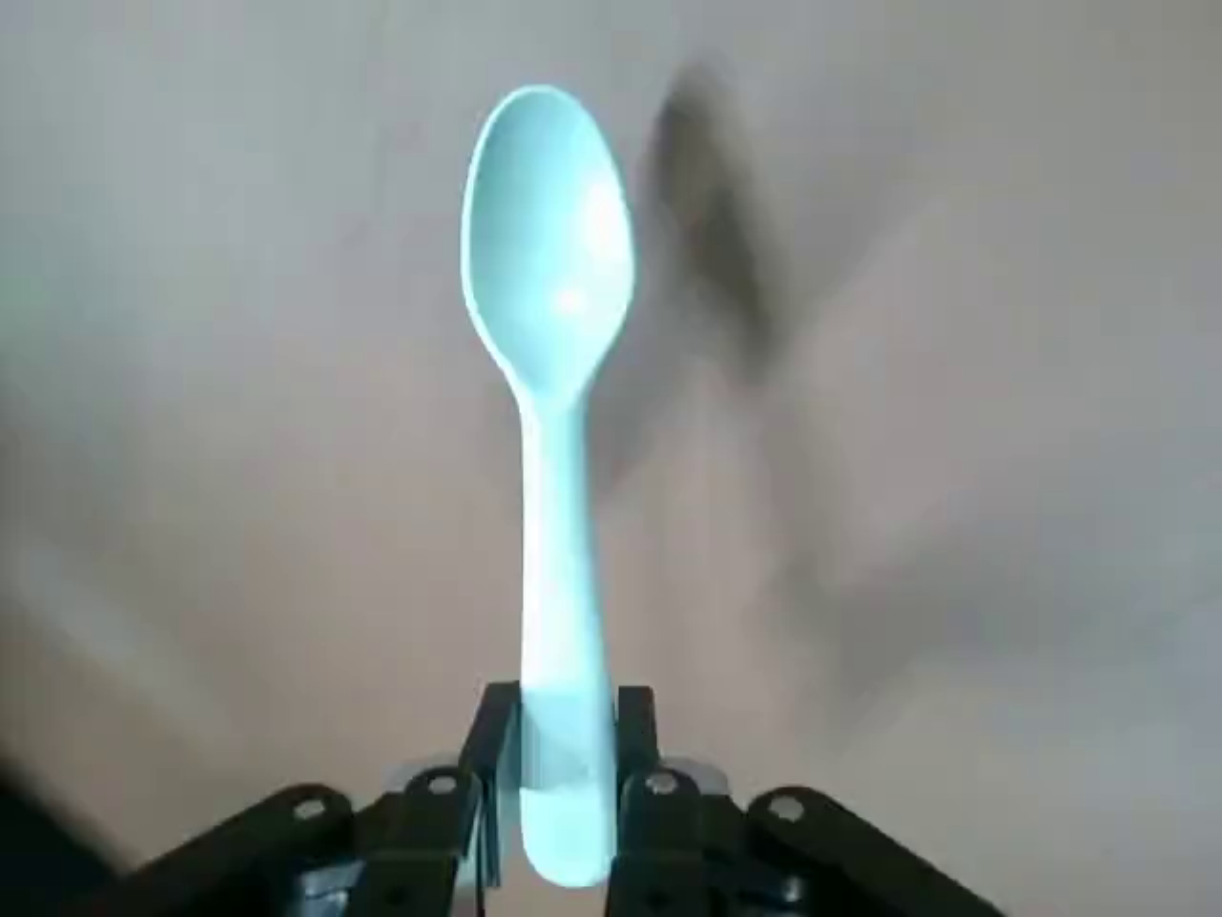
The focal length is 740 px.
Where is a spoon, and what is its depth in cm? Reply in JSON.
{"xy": [548, 266], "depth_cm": 14.2}
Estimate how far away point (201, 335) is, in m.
0.245
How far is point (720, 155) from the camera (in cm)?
15.2
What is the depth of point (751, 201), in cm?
15.3
